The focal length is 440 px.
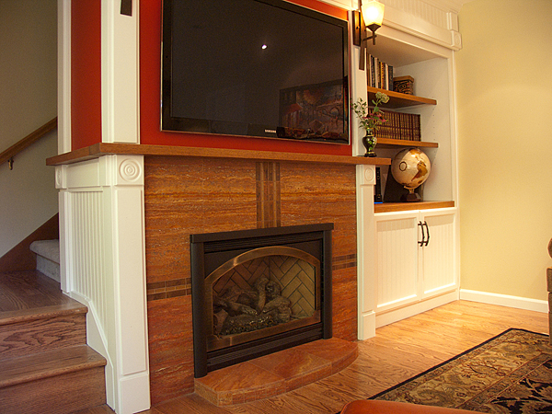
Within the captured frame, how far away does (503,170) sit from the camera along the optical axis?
3676 millimetres

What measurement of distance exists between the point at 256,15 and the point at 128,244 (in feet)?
4.50

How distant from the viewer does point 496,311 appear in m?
3.54

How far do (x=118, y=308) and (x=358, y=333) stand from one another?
1652 mm

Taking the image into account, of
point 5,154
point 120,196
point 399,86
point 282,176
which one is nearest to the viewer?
point 120,196

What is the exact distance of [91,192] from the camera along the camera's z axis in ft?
7.11

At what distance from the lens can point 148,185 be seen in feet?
6.62

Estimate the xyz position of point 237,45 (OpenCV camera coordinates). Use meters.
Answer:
(-0.20, -0.83, 2.26)

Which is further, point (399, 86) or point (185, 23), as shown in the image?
point (399, 86)

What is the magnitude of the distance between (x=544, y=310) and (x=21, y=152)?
422 cm

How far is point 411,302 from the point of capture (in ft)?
11.2

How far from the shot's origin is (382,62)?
3.85 metres

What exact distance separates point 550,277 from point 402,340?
96 cm

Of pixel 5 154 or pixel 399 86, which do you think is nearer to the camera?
pixel 5 154

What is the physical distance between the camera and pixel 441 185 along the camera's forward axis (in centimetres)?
397

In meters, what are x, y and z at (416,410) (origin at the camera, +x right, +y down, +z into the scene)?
(0.38, 0.55, 1.20)

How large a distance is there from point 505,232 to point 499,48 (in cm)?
154

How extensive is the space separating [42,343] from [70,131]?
1133mm

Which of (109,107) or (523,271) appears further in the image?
(523,271)

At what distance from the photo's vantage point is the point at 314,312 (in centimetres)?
268

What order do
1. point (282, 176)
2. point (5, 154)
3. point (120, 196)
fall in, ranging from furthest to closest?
point (5, 154), point (282, 176), point (120, 196)

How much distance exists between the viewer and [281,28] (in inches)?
97.0

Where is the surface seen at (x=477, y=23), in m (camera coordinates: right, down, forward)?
(1.74, -1.59, 3.80)
